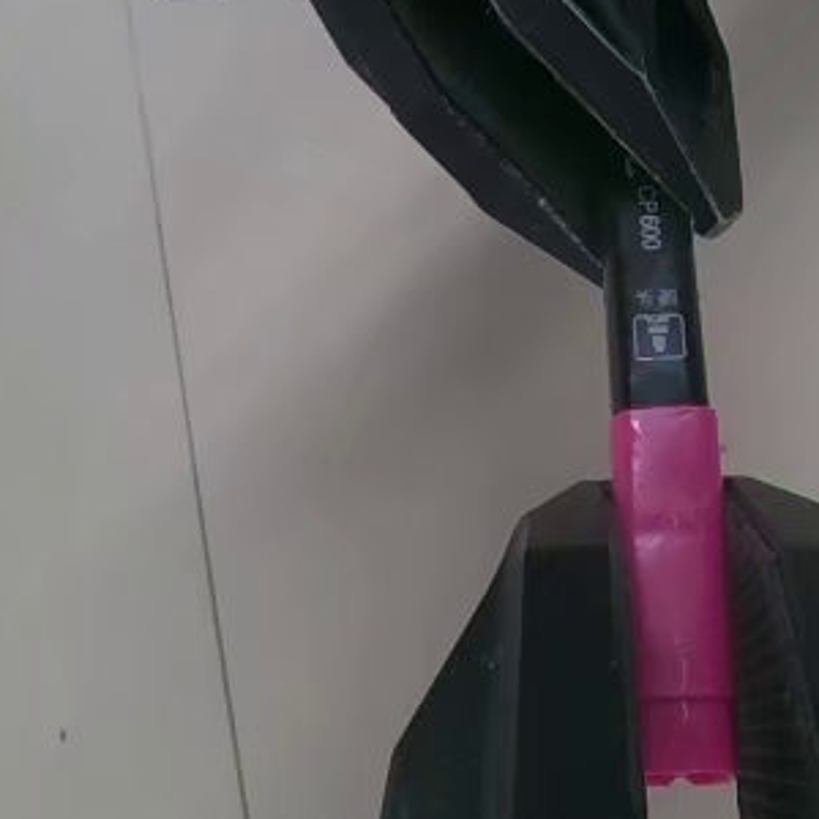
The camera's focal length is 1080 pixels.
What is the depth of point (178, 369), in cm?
32.3
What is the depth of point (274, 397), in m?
0.29
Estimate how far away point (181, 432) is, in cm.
31.1
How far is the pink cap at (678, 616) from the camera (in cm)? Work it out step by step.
Physical span: about 3.2 cm
Edges: (661, 407), (693, 782)
Span in pixels = sqrt((693 - 661)^2 + (782 - 407)^2) = 376 px
Depth = focal length * physical span / span in pixels = 1080 * 3.2 / 376 = 9.2 cm
